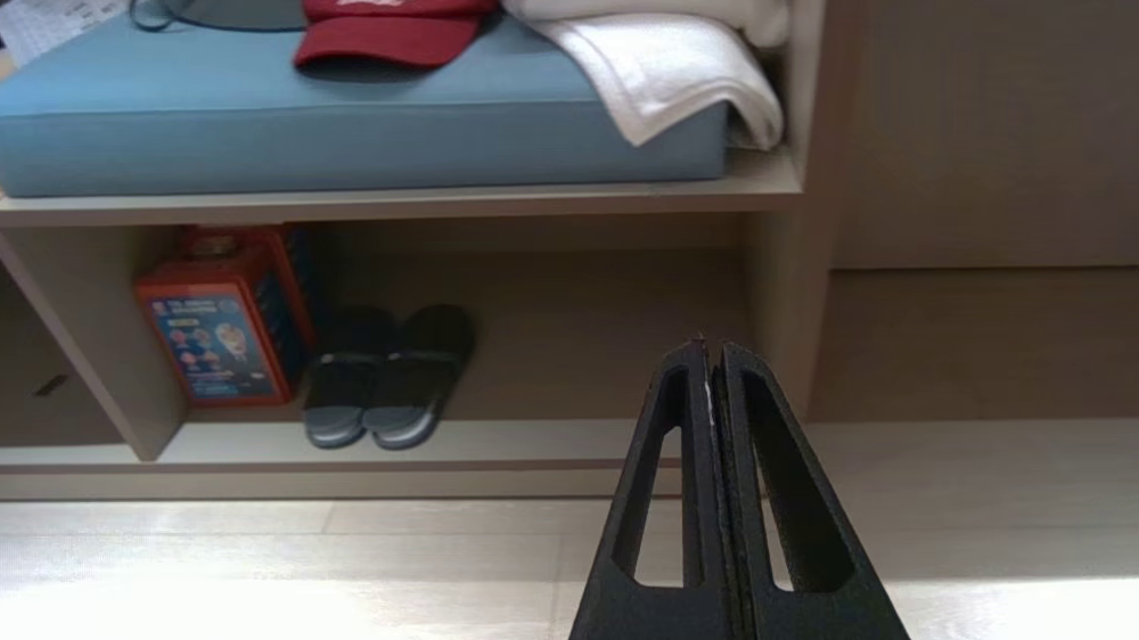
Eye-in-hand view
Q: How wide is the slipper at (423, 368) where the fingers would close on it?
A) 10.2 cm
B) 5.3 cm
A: A)
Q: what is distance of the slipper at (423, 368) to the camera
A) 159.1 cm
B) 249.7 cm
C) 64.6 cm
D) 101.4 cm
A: D)
